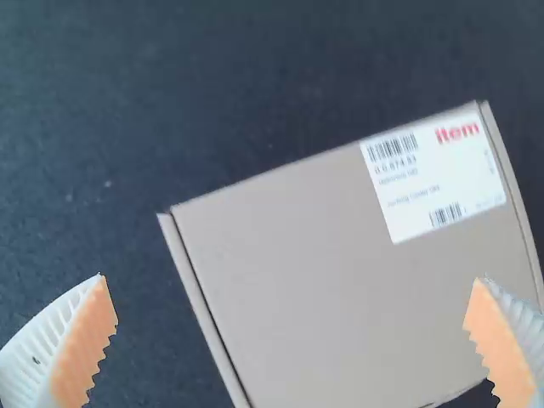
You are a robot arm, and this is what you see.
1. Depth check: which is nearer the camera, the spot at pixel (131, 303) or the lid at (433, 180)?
Should be the lid at (433, 180).
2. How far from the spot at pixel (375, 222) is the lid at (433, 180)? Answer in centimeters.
It's about 3.5 cm.
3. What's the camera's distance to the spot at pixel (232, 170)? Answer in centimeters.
Maybe 29.7 cm.
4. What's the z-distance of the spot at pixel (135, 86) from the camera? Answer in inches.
Maybe 11.6 in.
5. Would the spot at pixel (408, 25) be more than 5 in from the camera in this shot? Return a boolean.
true
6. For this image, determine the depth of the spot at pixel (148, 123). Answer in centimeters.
Approximately 29.5 cm.
